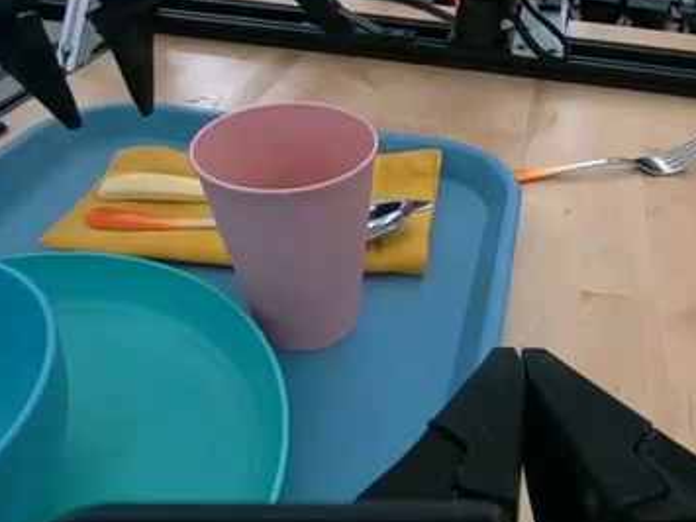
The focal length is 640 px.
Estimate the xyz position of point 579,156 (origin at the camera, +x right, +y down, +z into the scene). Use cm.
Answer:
(18.8, -8.5, 49.6)

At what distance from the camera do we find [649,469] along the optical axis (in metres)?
0.059

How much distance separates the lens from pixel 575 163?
477mm

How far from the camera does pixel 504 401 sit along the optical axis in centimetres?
7.9

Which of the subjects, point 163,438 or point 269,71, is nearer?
point 163,438

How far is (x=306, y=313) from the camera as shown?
316 mm

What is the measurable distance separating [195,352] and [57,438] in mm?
99

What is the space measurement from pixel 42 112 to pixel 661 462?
0.601 m

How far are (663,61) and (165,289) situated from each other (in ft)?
1.749

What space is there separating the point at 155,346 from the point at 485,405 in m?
0.284

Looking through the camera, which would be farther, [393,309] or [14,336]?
[393,309]

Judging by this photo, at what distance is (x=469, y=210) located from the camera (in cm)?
43.3

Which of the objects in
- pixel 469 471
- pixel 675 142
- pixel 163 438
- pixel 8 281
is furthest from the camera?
pixel 675 142

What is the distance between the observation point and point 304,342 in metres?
0.334

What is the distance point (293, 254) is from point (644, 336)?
0.660ft

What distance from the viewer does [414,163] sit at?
1.489ft

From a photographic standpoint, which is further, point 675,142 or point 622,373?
point 675,142

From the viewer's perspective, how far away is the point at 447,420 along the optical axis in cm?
7.5

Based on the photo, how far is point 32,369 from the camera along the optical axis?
0.906 feet

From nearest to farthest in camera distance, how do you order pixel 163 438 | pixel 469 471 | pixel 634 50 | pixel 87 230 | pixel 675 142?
1. pixel 469 471
2. pixel 163 438
3. pixel 87 230
4. pixel 675 142
5. pixel 634 50

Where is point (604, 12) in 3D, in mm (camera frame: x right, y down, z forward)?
(863, -838, 2041)

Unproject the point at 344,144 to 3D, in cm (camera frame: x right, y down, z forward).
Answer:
(-0.1, -5.6, 31.2)

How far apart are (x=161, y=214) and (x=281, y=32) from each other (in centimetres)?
32.2
